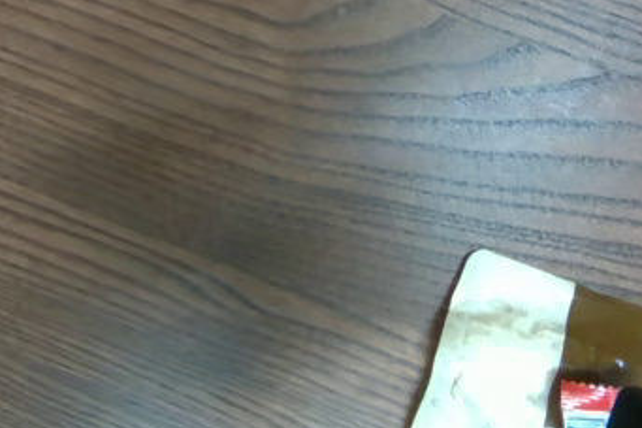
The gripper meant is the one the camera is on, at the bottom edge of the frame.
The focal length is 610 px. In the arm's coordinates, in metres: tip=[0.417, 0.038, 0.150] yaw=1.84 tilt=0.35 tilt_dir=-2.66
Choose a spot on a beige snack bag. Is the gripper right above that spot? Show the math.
Beige snack bag: pixel (535, 332)
Where the gripper would land: (301, 245)
Gap right in the image ≈ 0.094 m
Gap up in the image ≈ -0.032 m
Image right, in the arm's axes = (cos(yaw), sin(yaw)) = (cos(1.84), sin(1.84)) = (-0.266, 0.964)
Image up, in the arm's axes = (-sin(yaw), cos(yaw)) = (-0.964, -0.266)
Move = gap right · image right + gap up · image up = 0.094 · (-0.266, 0.964) + (-0.032) · (-0.964, -0.266) = (0.006, 0.099) m
New position = tip + move = (0.417, 0.038) + (0.006, 0.099) = (0.423, 0.137) m
Length of the move = √(0.006² + 0.099²) = 0.099 m
Lined up (within 0.02 m)? 0.099 ≥ 0.02, so no
